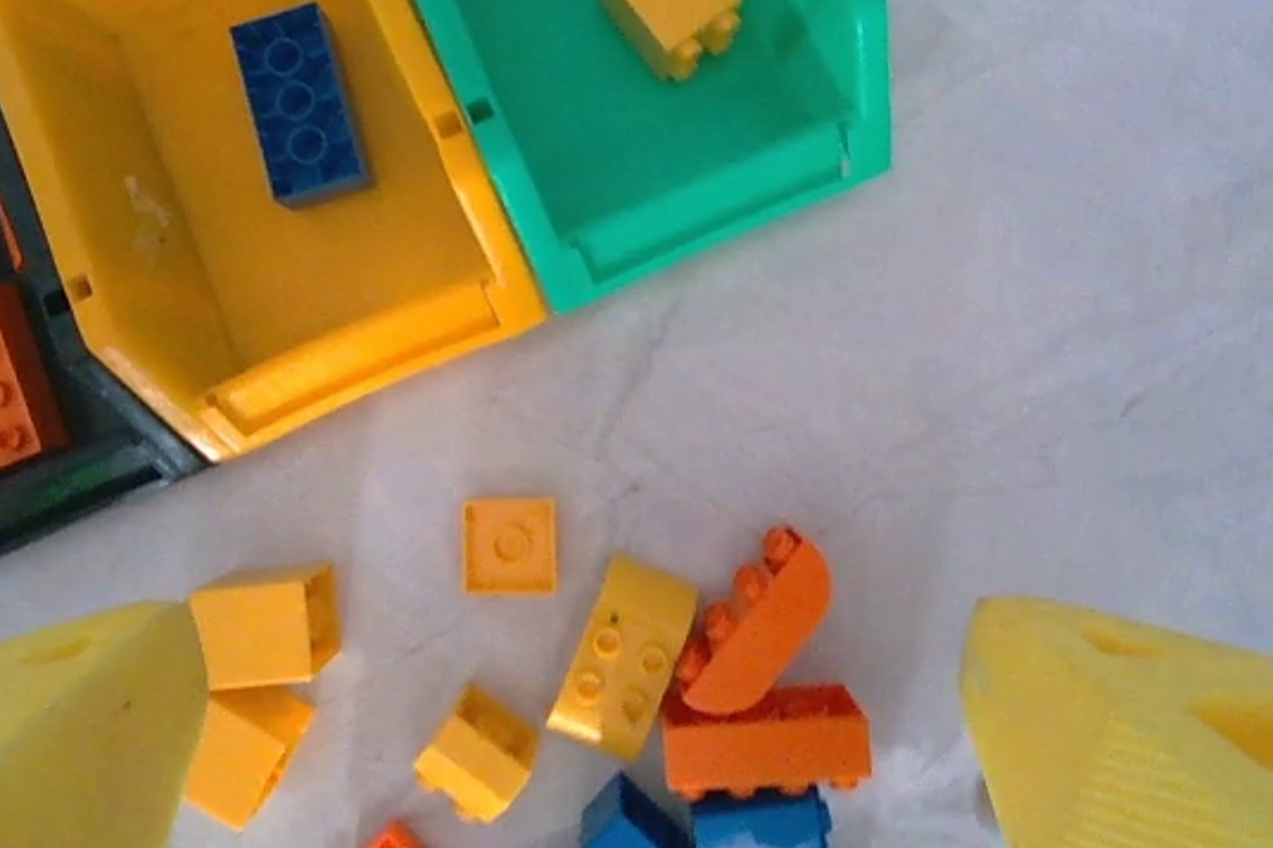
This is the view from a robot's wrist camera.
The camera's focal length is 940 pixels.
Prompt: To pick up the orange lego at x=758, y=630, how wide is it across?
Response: The orange lego at x=758, y=630: about 2.7 centimetres.

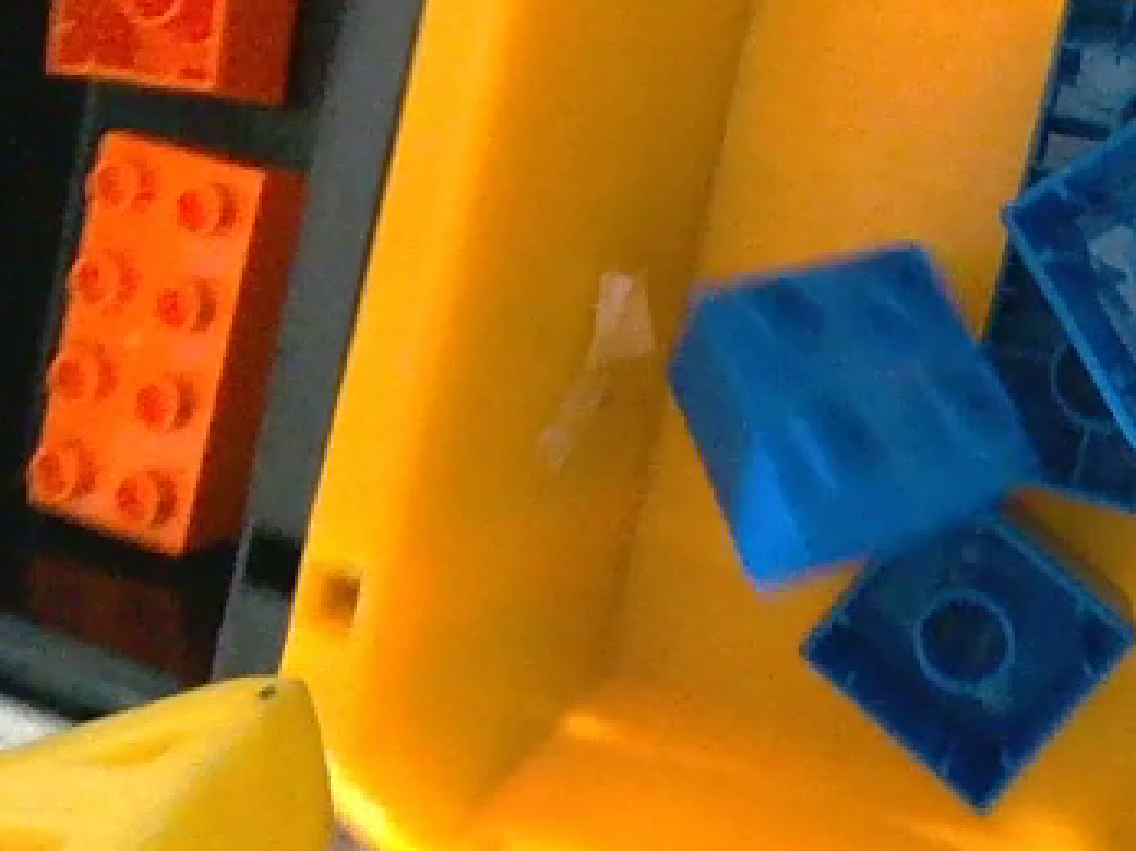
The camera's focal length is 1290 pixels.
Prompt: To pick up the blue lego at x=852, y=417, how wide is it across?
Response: The blue lego at x=852, y=417: about 3.8 centimetres.

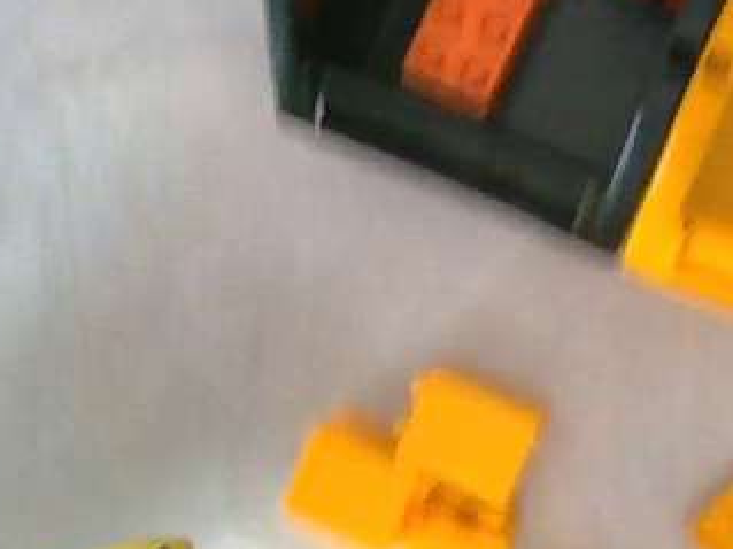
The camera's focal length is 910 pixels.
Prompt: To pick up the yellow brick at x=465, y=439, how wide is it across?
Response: The yellow brick at x=465, y=439: about 3.9 centimetres.

